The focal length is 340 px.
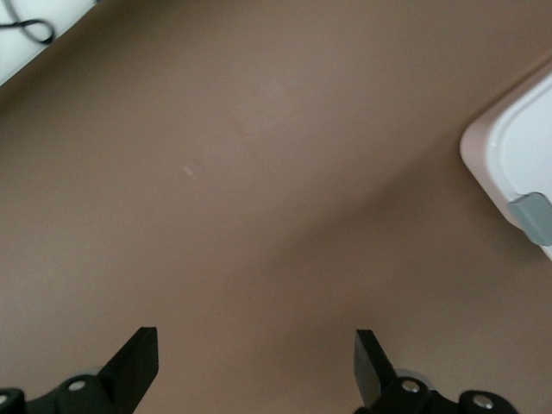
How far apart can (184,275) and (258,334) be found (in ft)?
0.54

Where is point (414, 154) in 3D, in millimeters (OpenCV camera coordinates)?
(202, -83, 497)

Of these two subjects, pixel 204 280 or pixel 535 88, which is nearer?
pixel 535 88

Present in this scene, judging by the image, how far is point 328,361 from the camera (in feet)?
1.95

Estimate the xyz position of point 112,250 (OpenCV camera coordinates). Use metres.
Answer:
(-0.284, 0.068, 0.568)

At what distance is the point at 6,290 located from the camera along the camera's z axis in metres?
0.60

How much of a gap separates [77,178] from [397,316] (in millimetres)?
577

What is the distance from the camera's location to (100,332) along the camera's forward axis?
23.91 inches

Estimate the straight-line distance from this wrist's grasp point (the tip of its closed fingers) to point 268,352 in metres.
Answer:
0.47

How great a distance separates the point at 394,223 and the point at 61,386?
0.48 metres

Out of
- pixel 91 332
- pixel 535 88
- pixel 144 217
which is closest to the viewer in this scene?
pixel 535 88

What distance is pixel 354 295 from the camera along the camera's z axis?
0.56 meters

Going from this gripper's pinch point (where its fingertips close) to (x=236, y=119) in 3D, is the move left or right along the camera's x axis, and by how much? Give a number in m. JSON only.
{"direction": "left", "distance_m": 0.053}

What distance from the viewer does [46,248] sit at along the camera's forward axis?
57.6cm

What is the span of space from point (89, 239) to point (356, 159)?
462 millimetres

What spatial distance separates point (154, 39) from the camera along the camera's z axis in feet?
1.59

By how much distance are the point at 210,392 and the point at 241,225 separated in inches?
13.17

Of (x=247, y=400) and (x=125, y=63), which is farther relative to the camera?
(x=247, y=400)

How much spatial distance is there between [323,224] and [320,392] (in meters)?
0.32

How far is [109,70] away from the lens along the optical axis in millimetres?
499

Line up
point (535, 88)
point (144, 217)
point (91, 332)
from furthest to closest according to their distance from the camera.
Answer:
point (91, 332), point (144, 217), point (535, 88)

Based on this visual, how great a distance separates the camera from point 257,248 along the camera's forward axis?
0.55 meters

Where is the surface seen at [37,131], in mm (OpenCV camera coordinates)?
(-385, -127, 529)

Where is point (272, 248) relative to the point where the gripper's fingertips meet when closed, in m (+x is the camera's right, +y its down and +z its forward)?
(0.001, 0.000, 0.382)

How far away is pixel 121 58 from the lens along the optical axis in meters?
0.49

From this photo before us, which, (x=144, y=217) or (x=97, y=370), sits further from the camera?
(x=97, y=370)

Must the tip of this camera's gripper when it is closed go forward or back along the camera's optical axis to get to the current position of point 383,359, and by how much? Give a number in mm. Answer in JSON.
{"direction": "back", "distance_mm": 38}
